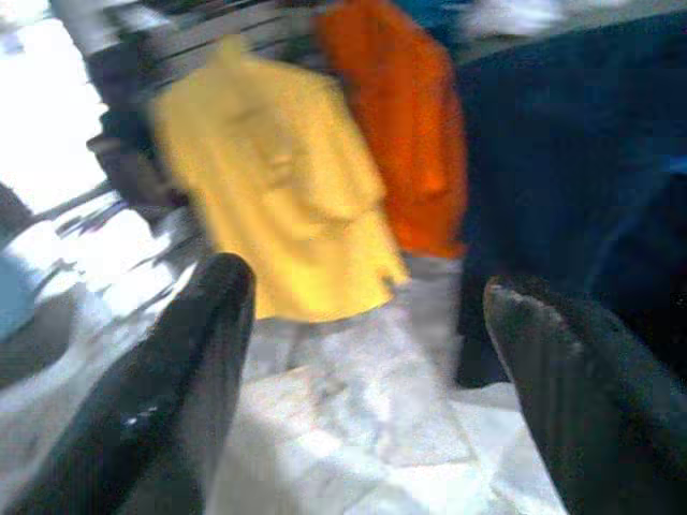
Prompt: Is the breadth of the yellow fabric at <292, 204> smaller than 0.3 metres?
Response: No

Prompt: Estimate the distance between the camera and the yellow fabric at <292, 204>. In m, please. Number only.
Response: 0.908

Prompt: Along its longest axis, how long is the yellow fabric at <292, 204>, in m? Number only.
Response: 0.614

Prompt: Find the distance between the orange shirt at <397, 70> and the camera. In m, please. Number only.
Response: 0.913

